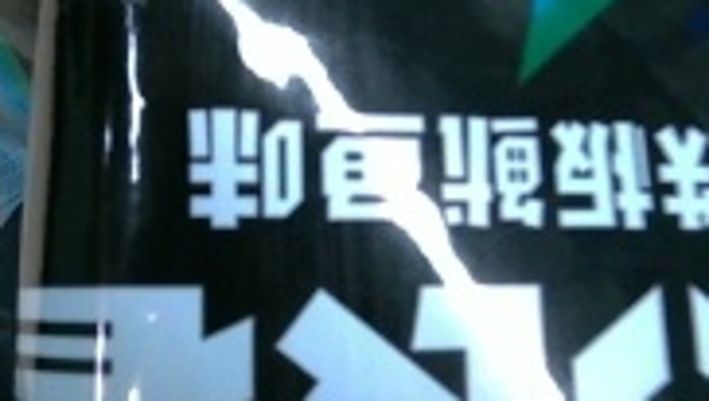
Under 1 in from the camera, the spot at (687,212)? Answer yes or no.

no

How far from the camera would you say the spot at (60,301) is? No need to be exact.

2 in

How far off is the spot at (60,301) from the spot at (442,227)? No need to be exact.

1 in

